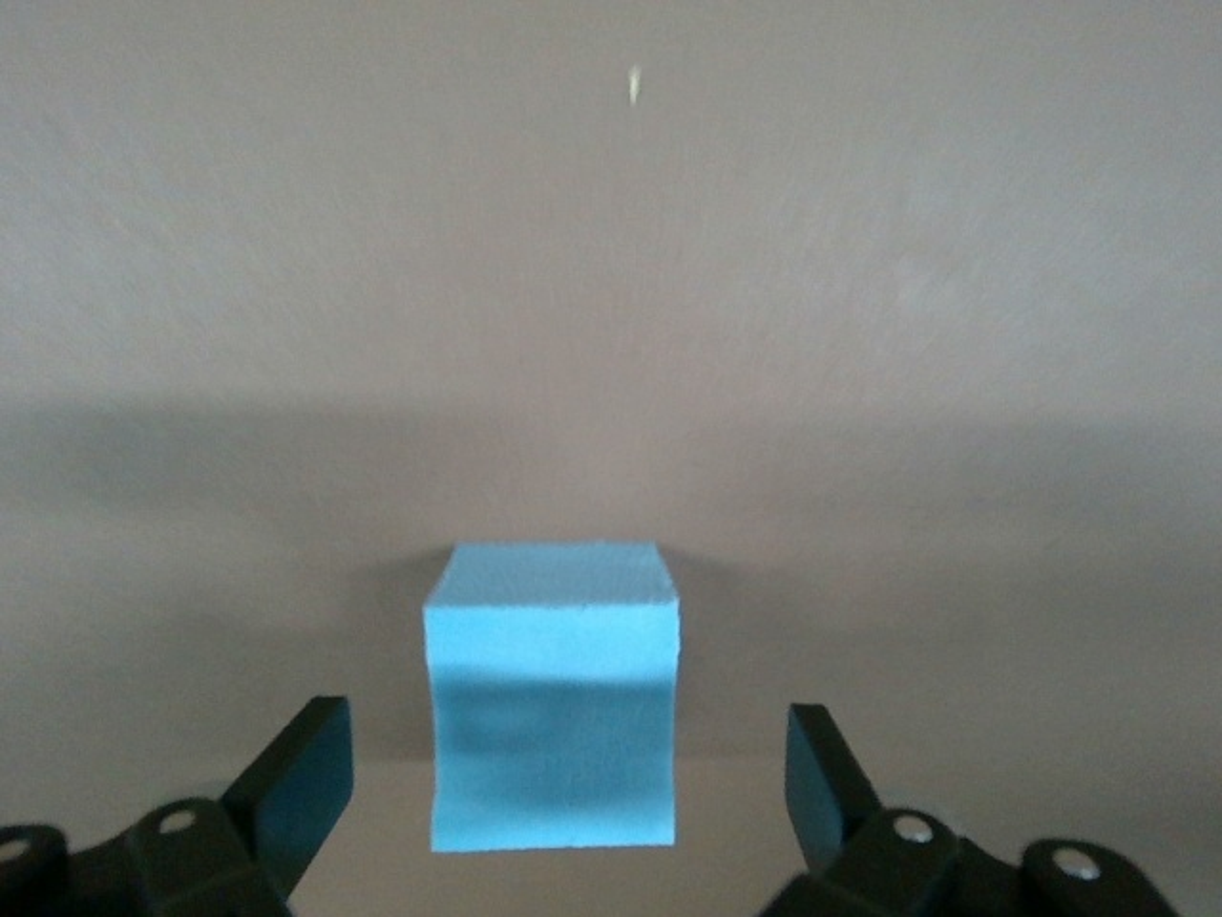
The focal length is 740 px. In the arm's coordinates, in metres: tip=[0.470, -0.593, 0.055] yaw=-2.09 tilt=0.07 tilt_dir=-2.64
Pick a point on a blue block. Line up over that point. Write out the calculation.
Blue block: at (550, 719)
Spot straight below the gripper: (570, 746)
Gap right in the picture ≈ -0.004 m
Gap up in the picture ≈ 0.007 m
Picture right, in the arm's axes = (cos(yaw), sin(yaw)) = (cos(-2.09), sin(-2.09)) = (-0.496, -0.868)
Picture up, in the arm's axes = (-sin(yaw), cos(yaw)) = (0.868, -0.496)
Move = gap right × picture right + gap up × picture up = -0.004 × (-0.496, -0.868) + 0.007 × (0.868, -0.496) = (0.008, 0.000) m
Goal = tip + move = (0.470, -0.593) + (0.008, 0.000) = (0.478, -0.593) m
Length of the move = √(0.008² + 0.000²) = 0.008 m
Lined up to begin with (within 0.02 m)? 0.008 < 0.02, so yes
